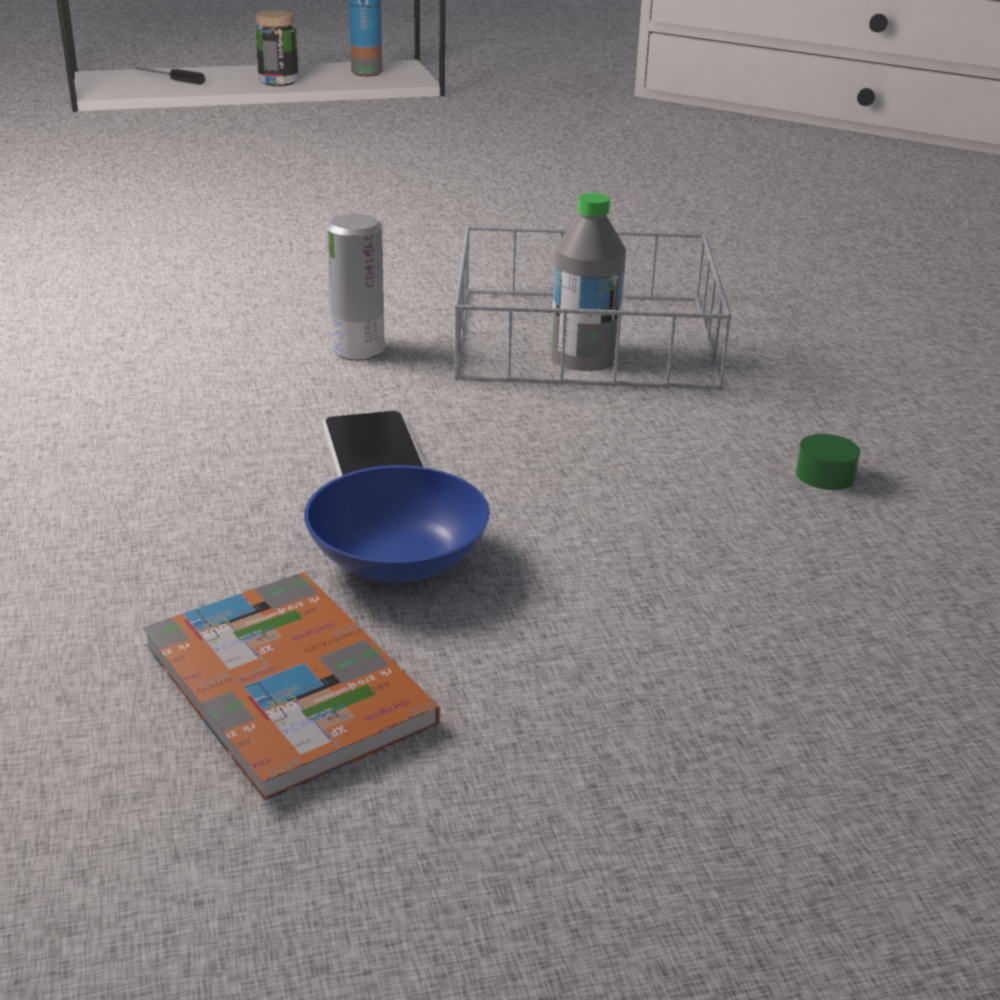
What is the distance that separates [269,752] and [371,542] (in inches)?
9.95

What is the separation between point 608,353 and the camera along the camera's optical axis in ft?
4.191

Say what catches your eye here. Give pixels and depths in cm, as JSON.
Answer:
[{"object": "bottle", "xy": [588, 287], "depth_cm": 123.4}, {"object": "bowl", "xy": [396, 521], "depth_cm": 102.0}]

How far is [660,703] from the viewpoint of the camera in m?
0.851

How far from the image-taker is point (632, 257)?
155.3cm

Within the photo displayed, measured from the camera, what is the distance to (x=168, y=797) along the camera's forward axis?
2.514ft

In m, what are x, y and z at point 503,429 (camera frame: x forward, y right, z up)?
(1.171, 0.003, 0.063)

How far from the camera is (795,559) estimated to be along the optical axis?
1001 mm

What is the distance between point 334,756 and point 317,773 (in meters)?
0.014

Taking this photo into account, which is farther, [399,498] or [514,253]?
[514,253]

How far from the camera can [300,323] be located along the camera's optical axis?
4.467ft

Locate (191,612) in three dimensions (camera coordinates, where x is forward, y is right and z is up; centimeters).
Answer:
(89.7, -21.2, -7.7)

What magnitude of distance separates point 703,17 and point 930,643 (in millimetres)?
1461

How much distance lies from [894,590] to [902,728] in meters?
0.159

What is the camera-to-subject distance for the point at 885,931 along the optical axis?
2.278 ft

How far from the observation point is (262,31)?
2.102 m

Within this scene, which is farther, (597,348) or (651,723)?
(597,348)

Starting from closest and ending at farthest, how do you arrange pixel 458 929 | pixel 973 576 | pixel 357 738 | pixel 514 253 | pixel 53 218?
pixel 458 929, pixel 357 738, pixel 973 576, pixel 514 253, pixel 53 218
